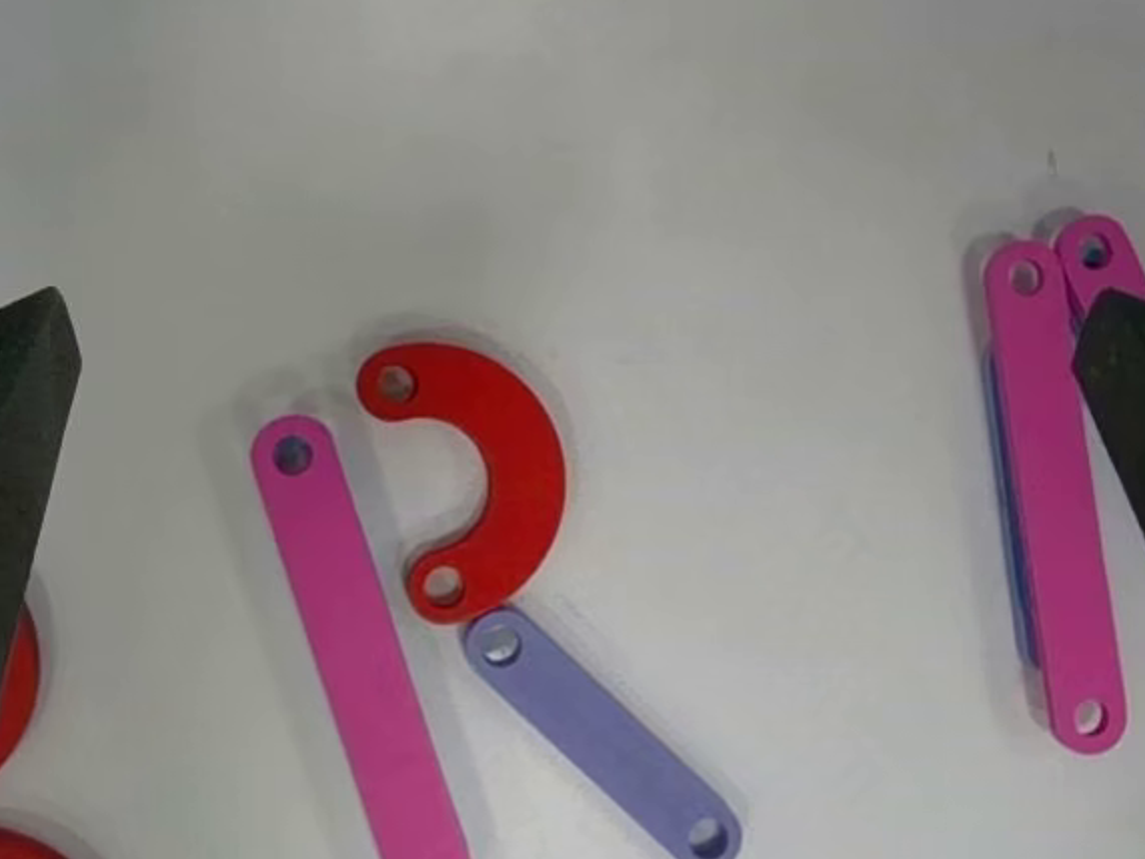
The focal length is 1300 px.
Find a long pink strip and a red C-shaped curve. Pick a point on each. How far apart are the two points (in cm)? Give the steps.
Long pink strip: pixel (1027, 291), depth ≈ 33.1 cm
Red C-shaped curve: pixel (423, 381), depth ≈ 31.6 cm
Gap in the image plane ≈ 15.6 cm
Depth gap = 33.1 − 31.6 = 1.5 cm
Distance = √(gap in the image plane² + depth gap²) = √(15.6² + 1.5²) = 15.7 cm
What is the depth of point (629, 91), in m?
0.327
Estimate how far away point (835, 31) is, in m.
0.333
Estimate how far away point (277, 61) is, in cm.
31.9
